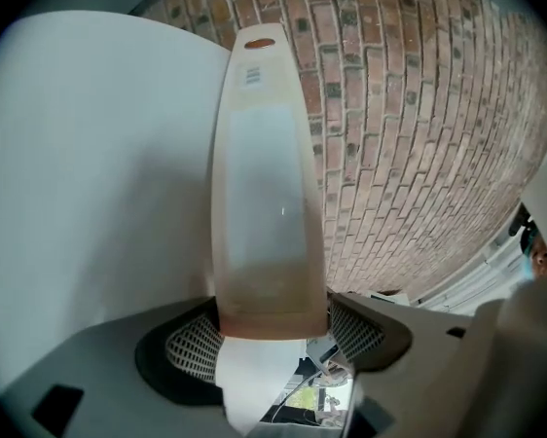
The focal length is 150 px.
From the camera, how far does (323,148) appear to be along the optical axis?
1.388 ft

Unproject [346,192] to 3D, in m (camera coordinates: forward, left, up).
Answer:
(0.525, -0.277, 0.105)

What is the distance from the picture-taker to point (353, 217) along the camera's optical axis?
61.3cm

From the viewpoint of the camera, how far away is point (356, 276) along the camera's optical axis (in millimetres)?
1058

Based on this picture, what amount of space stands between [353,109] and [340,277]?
114.9 cm

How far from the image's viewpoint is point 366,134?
366mm

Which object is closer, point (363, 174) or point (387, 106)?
point (387, 106)

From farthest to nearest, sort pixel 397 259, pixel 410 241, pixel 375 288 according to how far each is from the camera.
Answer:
pixel 375 288 → pixel 397 259 → pixel 410 241

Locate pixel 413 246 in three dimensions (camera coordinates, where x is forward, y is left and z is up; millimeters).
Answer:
(703, -881, -167)

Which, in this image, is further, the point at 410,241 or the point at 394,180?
the point at 410,241

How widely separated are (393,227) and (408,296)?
183.1cm

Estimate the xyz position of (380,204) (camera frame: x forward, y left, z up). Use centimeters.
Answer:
(54.1, -45.2, 6.4)

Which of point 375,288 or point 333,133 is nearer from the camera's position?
point 333,133

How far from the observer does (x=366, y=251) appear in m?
0.786

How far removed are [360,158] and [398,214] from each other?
36.9cm

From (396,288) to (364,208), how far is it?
1440 mm

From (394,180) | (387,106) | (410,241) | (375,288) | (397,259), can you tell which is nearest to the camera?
(387,106)

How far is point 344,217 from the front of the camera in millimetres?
620

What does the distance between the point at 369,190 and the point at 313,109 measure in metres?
0.356

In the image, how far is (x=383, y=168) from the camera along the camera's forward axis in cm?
42.9

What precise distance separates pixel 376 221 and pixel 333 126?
1.582ft

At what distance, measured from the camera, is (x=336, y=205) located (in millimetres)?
579

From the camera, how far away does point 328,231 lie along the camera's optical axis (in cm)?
69.9
